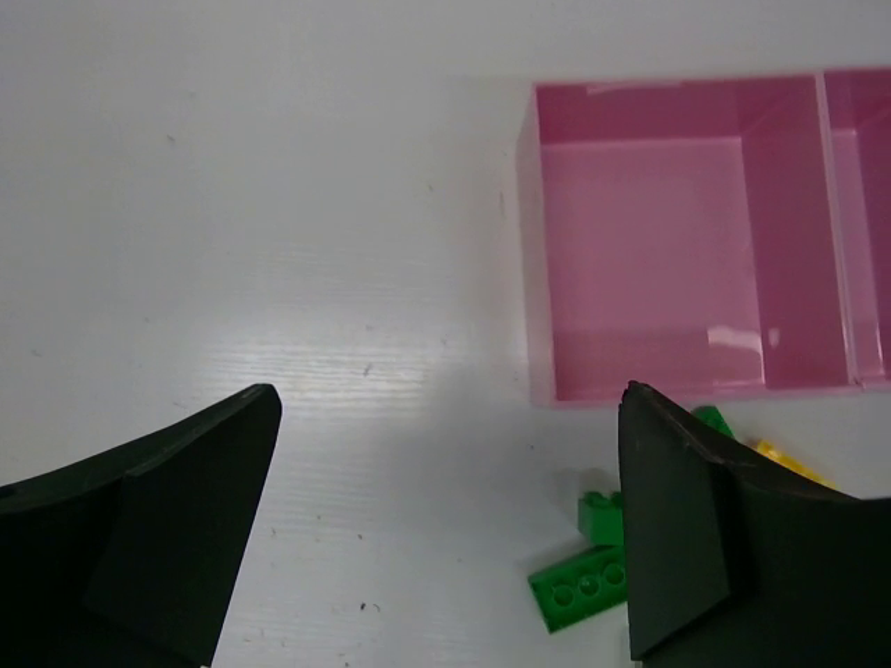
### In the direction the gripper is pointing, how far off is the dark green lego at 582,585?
0.3 inches

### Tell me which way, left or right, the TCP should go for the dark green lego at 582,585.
right

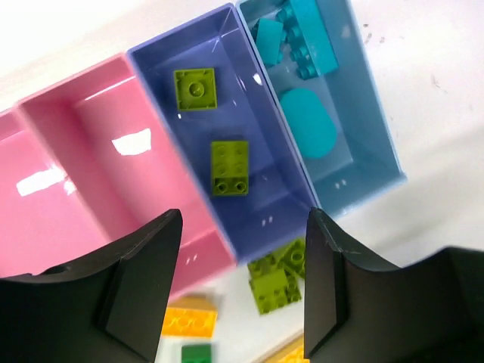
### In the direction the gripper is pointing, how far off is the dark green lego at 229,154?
4.0 inches

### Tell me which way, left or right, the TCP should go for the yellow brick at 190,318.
left

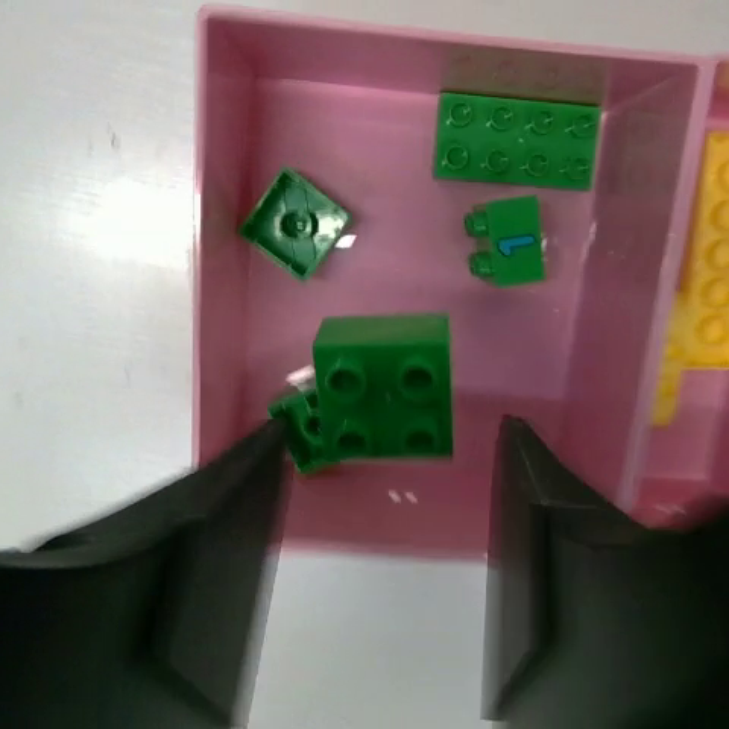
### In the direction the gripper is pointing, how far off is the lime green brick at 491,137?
5.3 inches

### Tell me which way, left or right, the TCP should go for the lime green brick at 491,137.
right

